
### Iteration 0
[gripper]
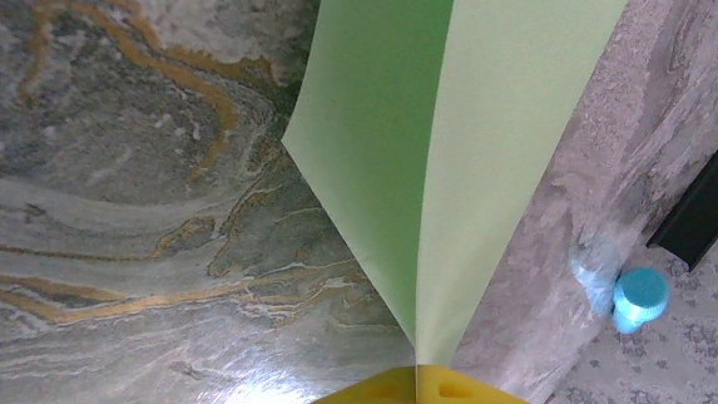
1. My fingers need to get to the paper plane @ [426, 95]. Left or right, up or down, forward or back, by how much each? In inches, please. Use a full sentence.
The arm brings its fingertips to the paper plane @ [426, 95] by translating the gripper 0.1 in to the right, 2.2 in up and 0.1 in back.

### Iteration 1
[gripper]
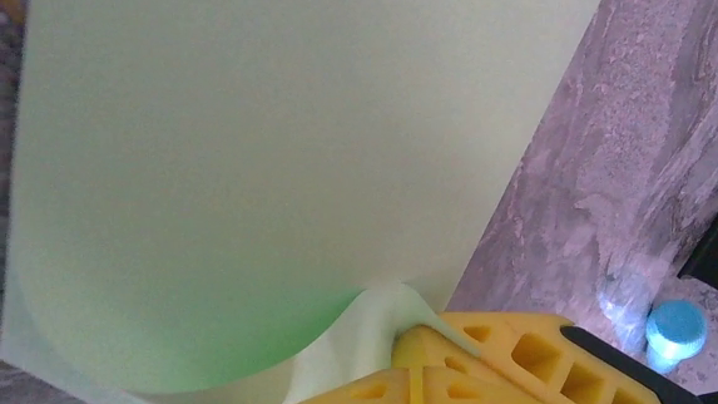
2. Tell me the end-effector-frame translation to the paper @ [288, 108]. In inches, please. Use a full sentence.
The arm brings its fingertips to the paper @ [288, 108] by translating the gripper 0.7 in to the left, 2.1 in up and 0.0 in back.

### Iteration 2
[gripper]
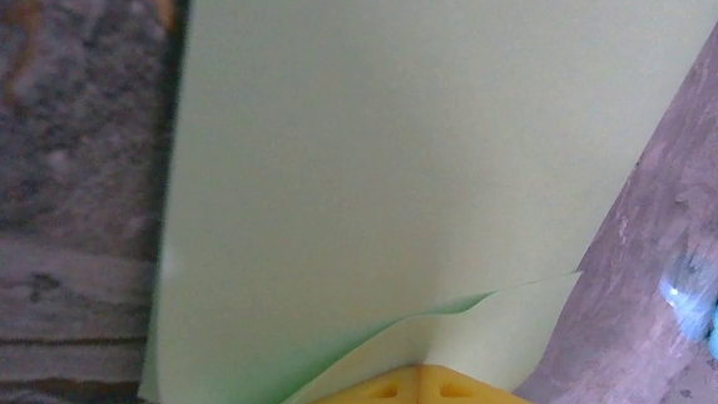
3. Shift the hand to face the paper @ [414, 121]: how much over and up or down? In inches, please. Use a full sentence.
Relative to where the gripper currently aims, the paper @ [414, 121] lies 0.0 in to the left and 2.2 in up.

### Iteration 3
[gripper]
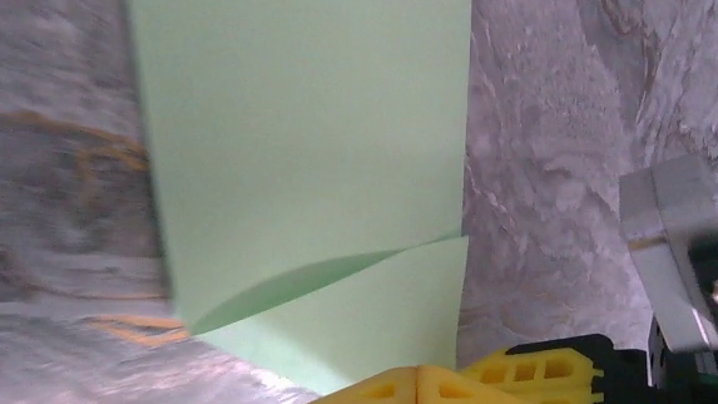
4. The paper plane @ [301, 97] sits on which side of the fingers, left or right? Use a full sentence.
Aligning the TCP with the paper plane @ [301, 97] requires a shift to the left.

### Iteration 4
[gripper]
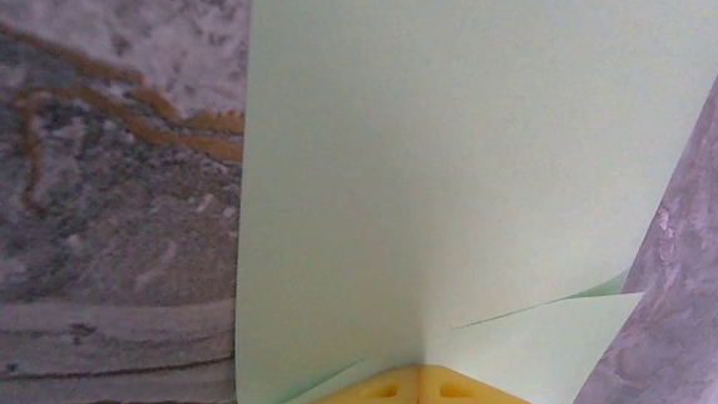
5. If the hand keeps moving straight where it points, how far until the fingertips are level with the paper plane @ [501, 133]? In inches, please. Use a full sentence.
Along the tool axis, the paper plane @ [501, 133] sits beyond the tool tip by 0.3 in.
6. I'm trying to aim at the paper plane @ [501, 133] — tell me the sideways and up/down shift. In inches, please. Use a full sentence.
The alignment correction needed for the paper plane @ [501, 133] in the gripper frame is 0.5 in to the right and 1.9 in up.
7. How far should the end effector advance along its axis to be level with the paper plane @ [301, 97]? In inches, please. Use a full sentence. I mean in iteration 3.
The forward distance from the fingertips along the approach axis to the paper plane @ [301, 97] is 2.2 in.
